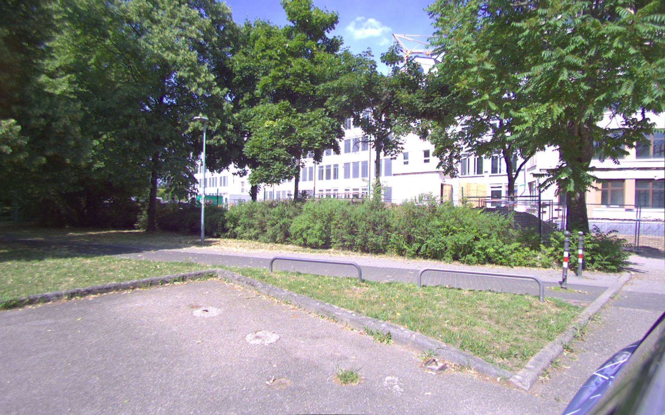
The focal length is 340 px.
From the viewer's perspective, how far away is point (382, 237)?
10.5 metres

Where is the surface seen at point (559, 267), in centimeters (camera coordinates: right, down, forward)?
(593, 157, 881)

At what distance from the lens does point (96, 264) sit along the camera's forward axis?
7.82m

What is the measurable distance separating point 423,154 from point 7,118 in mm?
40364

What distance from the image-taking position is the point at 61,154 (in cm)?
926

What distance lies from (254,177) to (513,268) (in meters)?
8.98

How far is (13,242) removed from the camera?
12368 mm

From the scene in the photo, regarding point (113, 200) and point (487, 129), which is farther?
point (113, 200)

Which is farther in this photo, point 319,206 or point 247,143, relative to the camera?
point 247,143

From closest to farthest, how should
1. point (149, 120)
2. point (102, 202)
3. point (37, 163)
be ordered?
1. point (37, 163)
2. point (149, 120)
3. point (102, 202)

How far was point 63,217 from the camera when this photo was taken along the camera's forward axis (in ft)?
68.0

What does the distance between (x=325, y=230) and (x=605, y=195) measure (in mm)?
37212

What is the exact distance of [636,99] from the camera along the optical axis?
21.1 feet

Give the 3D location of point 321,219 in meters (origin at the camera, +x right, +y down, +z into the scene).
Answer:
(-0.23, 0.53, 11.82)

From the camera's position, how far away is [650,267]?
10194 millimetres

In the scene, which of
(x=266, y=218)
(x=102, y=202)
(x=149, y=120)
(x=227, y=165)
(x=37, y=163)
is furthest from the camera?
(x=102, y=202)

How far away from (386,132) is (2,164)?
1089 cm

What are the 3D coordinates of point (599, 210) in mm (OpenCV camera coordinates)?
(24308, 635, 30842)

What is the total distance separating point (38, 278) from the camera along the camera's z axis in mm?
6200

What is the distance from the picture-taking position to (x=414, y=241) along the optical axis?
10.4 m

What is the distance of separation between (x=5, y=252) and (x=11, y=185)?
1.92m

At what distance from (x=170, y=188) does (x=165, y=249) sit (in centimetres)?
445
